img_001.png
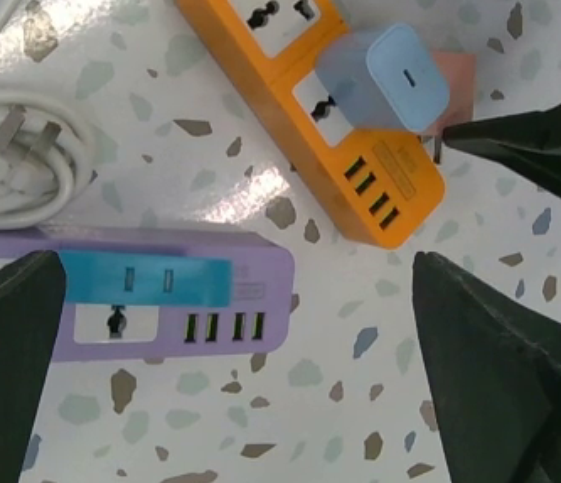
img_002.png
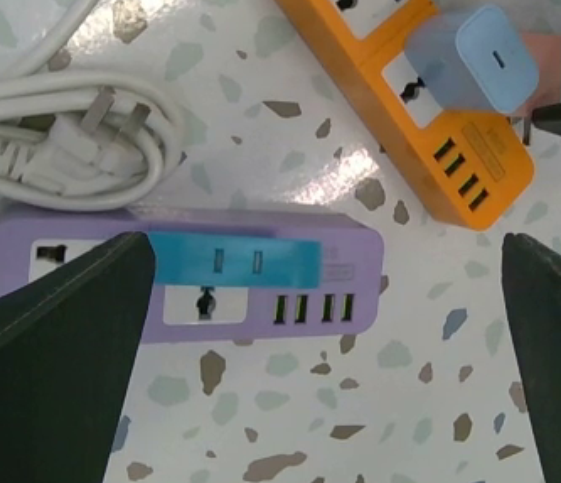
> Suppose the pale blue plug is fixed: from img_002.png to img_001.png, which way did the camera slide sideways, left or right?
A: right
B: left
A: right
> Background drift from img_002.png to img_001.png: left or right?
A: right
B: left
B: left
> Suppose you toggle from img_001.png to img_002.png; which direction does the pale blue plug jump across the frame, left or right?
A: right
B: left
A: right
